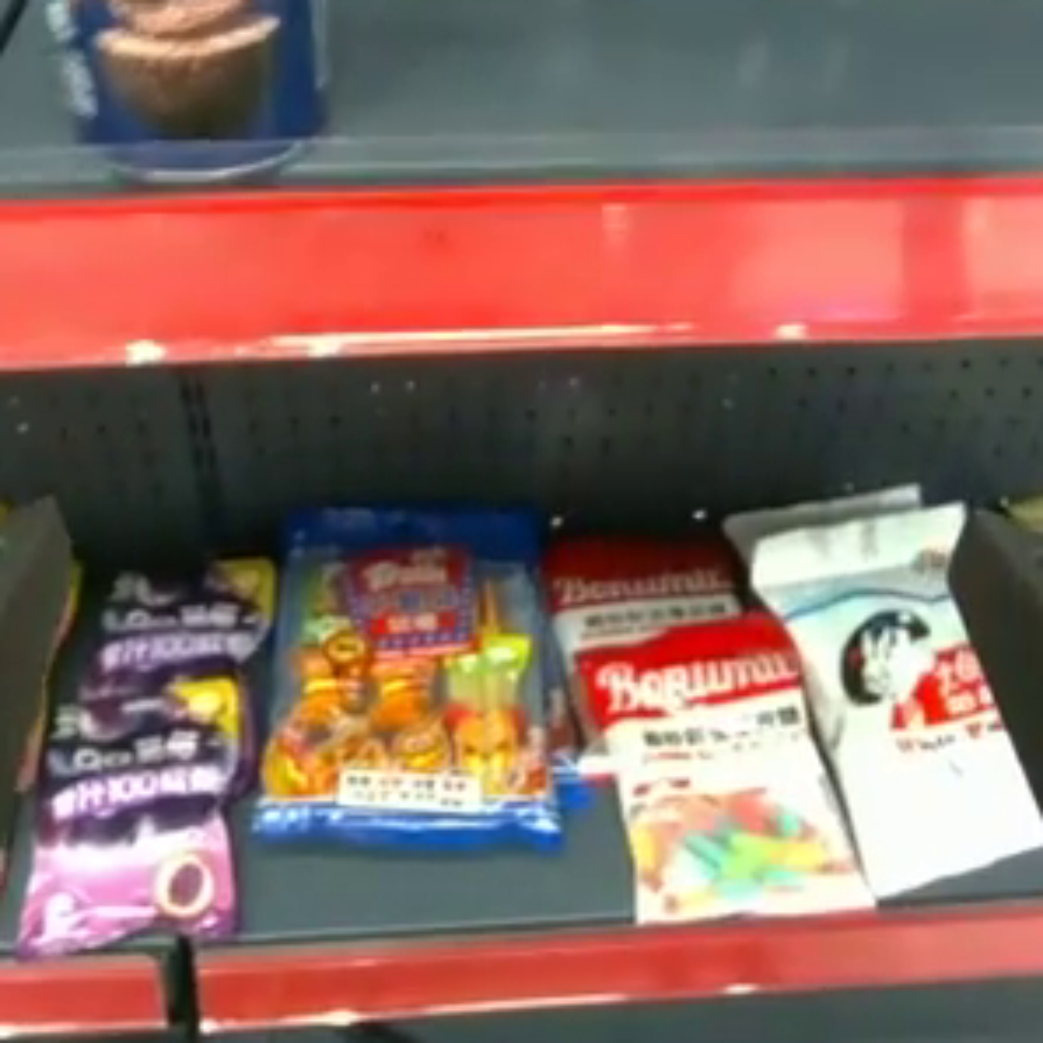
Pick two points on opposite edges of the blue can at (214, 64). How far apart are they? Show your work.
True size ≈ 6.2 cm
Endpoints: (61, 64), (323, 64)
Size in pixels = 323 − 61 = 262 px
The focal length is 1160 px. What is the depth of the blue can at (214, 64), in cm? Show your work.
Depth = focal length × true size / size in pixels = 1160 × 6.2 / 262 = 27.5 cm
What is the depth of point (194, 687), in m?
0.67
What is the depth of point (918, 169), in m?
0.28
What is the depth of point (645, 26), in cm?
34.5
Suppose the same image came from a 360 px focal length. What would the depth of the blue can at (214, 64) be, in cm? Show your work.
Depth = focal length × true size / size in pixels = 360 × 6.2 / 262 = 8.5 cm
